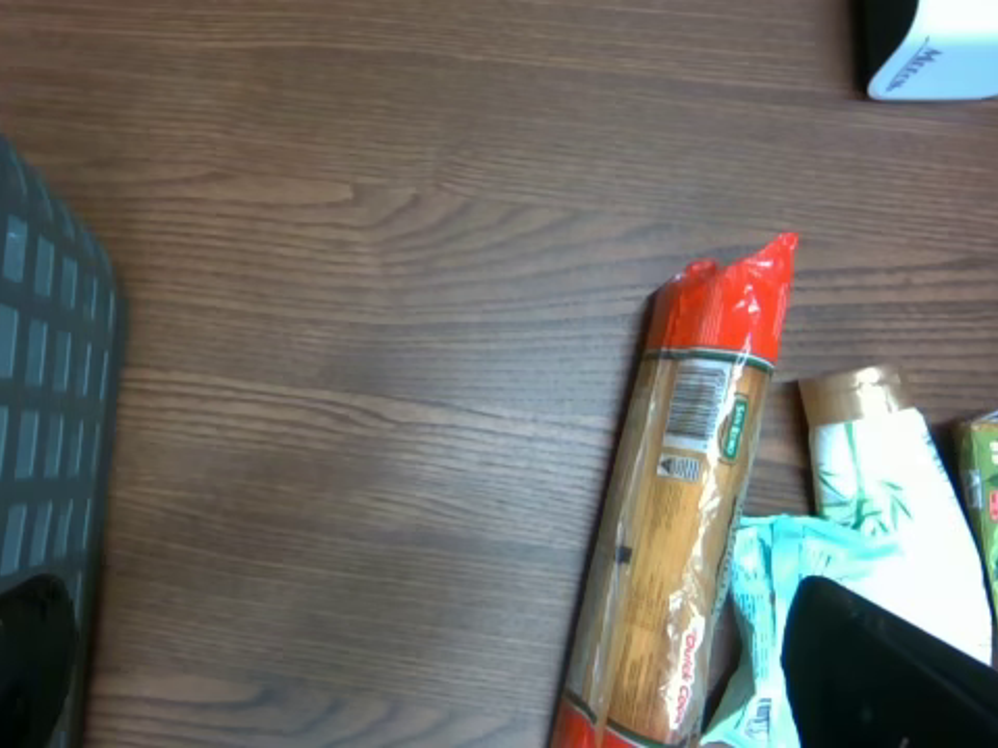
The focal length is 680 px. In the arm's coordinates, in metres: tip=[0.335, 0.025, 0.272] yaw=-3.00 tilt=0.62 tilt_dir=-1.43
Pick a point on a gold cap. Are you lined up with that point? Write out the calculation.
Gold cap: pixel (861, 393)
Where the gripper would land if lowered straight down: (417, 519)
Offset right in the picture ≈ 0.227 m
Offset up in the picture ≈ 0.067 m
Picture right, in the arm's axes = (cos(yaw), sin(yaw)) = (cos(-3.00), sin(-3.00)) = (-0.990, -0.141)
Picture up, in the arm's axes = (-sin(yaw), cos(yaw)) = (0.141, -0.990)
Move = offset right × picture right + offset up × picture up = 0.227 × (-0.990, -0.141) + 0.067 × (0.141, -0.990) = (-0.215, -0.098) m
Goal = tip + move = (0.335, 0.025) + (-0.215, -0.098) = (0.120, -0.073) m
Length of the move = √((-0.215)² + (-0.098)²) = 0.236 m
Lined up (within 0.02 m)? 0.236 ≥ 0.02, so no
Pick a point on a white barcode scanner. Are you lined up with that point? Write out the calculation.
White barcode scanner: pixel (953, 50)
Where the gripper would land if lowered straight down: (417, 519)
Offset right in the picture ≈ 0.283 m
Offset up in the picture ≈ 0.250 m
Picture right, in the arm's axes = (cos(yaw), sin(yaw)) = (cos(-3.00), sin(-3.00)) = (-0.990, -0.141)
Picture up, in the arm's axes = (-sin(yaw), cos(yaw)) = (0.141, -0.990)
Move = offset right × picture right + offset up × picture up = 0.283 × (-0.990, -0.141) + 0.250 × (0.141, -0.990) = (-0.245, -0.287) m
Goal = tip + move = (0.335, 0.025) + (-0.245, -0.287) = (0.090, -0.262) m
Length of the move = √((-0.245)² + (-0.287)²) = 0.377 m
Lined up (within 0.02 m)? 0.377 ≥ 0.02, so no
